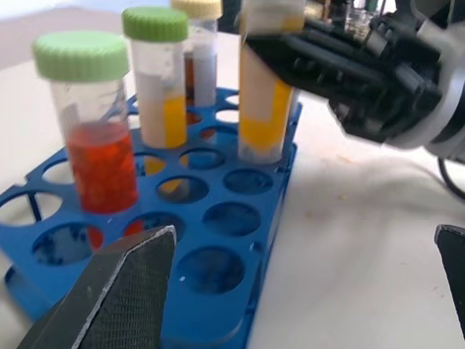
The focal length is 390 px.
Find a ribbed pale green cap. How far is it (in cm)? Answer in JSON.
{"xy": [146, 24], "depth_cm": 19.7}
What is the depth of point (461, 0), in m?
0.18
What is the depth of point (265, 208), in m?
0.20
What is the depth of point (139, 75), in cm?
21.6
